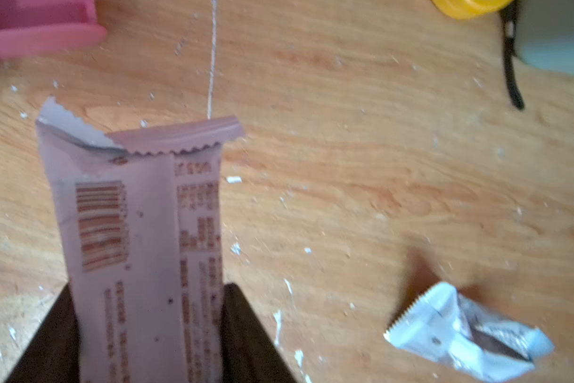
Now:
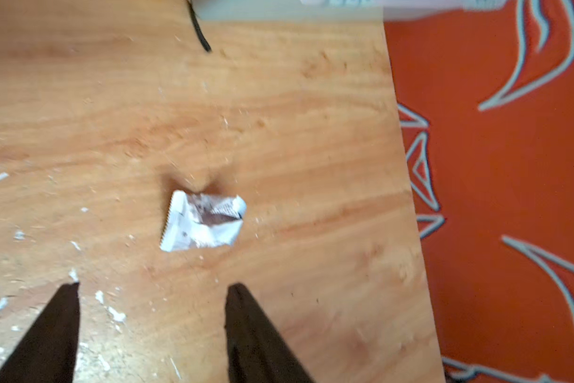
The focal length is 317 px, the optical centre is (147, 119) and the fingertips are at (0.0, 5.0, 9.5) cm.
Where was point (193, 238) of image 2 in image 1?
[450, 354]
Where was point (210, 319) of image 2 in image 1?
out of view
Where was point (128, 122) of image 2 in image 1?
[384, 168]
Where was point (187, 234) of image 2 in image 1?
[441, 343]
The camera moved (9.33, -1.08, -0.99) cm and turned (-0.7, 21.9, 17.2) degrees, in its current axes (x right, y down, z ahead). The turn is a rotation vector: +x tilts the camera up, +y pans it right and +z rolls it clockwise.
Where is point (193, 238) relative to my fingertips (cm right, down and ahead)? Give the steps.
Match in image 1: (450, 354)
Lens distortion: small
Without the rotation = (450, 354) rotated by (0.7, -21.9, -17.2) degrees = (311, 232)
Shift in x = 311 - 193 = 118 px
Pixels from centre = 311 - 147 = 164 px
Depth = (focal length * move right - pixels from centre * move ahead) / shift = (317 * 9.33 - 164 * (-0.99)) / 118 = (2957.61 - (-162.36)) / 118 = 3119.97 / 118 = 26.4 cm
Right of the camera: about 3.8 cm
Down from the camera: about 9.3 cm
Offset = (right, down, depth) - fingertips = (3.8, 9.3, 26.4) - (0.0, 5.0, 9.5) = (3.8, 4.3, 16.9) cm
Is that point where the fingertips would close? no
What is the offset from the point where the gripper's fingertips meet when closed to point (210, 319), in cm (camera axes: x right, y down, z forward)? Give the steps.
Match in image 1: out of view, so can't triangulate
Depth by eye: about 29.6 cm
Right of the camera: about 5.9 cm
Down from the camera: about 17.5 cm
Offset = (right, down, depth) - fingertips = (5.9, 17.5, 29.6) - (0.0, 5.0, 9.5) = (5.9, 12.5, 20.1) cm
Is that point where the fingertips would close? no
